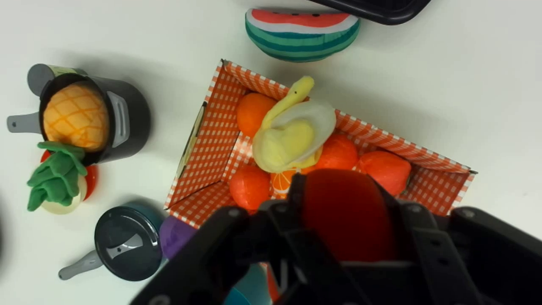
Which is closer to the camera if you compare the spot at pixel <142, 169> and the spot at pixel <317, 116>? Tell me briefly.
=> It's the spot at pixel <317, 116>.
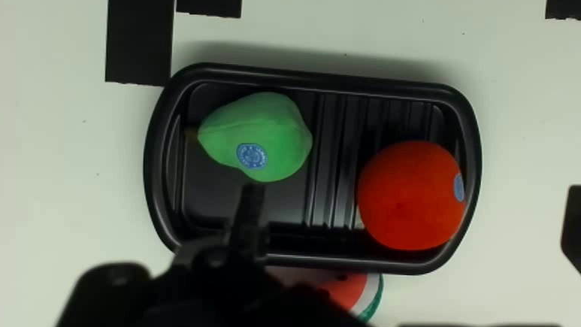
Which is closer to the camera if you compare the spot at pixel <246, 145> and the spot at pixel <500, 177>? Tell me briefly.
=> It's the spot at pixel <246, 145>.
